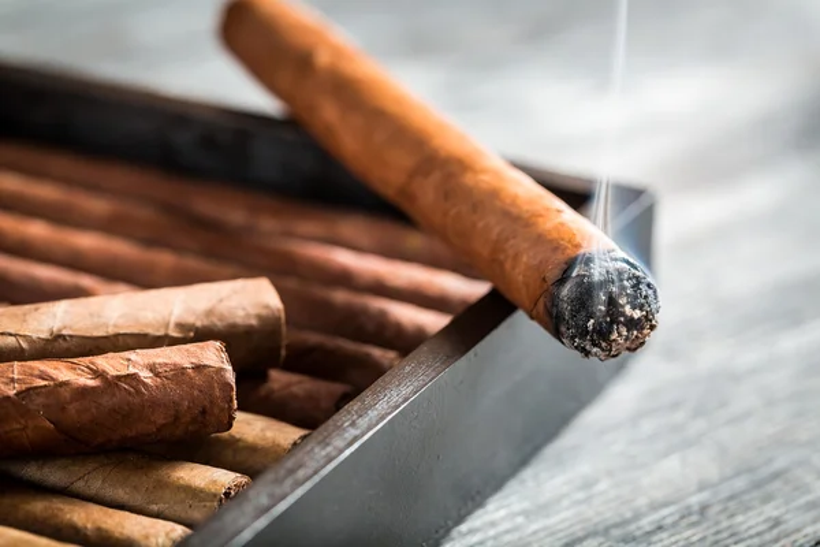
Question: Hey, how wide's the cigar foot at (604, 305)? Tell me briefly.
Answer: A grasp on the cigar foot at (604, 305) requires a jaw opening of about 0.021 meters.

